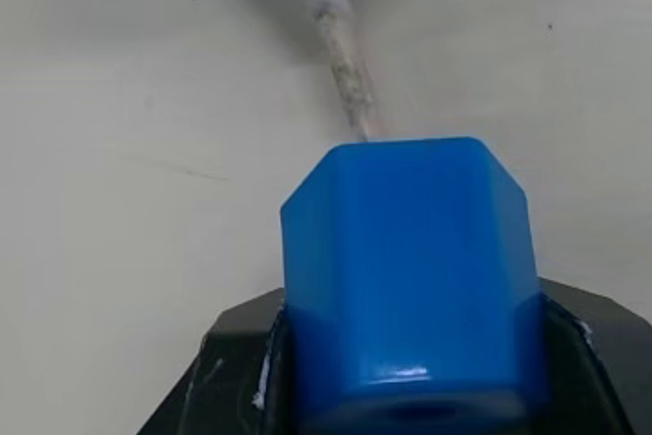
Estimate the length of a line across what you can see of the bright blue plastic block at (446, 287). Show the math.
Real span ≈ 3.0 cm
Edge pixels: (286, 298), (538, 282)
Apparent span = √((538 - 286)² + (298 - 282)²) = 253 px
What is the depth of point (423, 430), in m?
0.09
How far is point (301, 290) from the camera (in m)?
0.09
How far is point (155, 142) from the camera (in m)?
0.12
